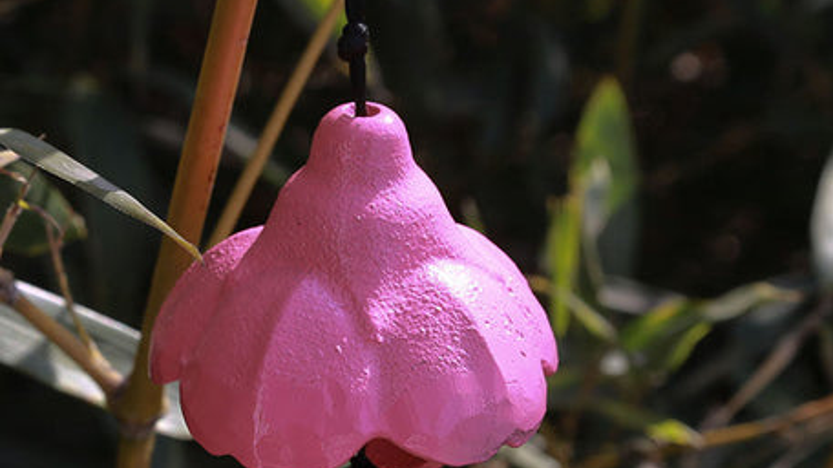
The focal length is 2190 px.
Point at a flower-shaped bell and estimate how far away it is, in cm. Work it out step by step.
Location: (357, 324)
Edges: (156, 324), (547, 320)
Span in pixels = √((547 − 156)² + (324 − 320)²) = 391 px
Physical span ≈ 5.7 cm
Depth = focal length × physical span ÷ span in pixels = 2190 × 5.7 ÷ 391 = 31.9 cm
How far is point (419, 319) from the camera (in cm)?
31.9
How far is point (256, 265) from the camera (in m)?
0.33
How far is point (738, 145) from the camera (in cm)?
64.9
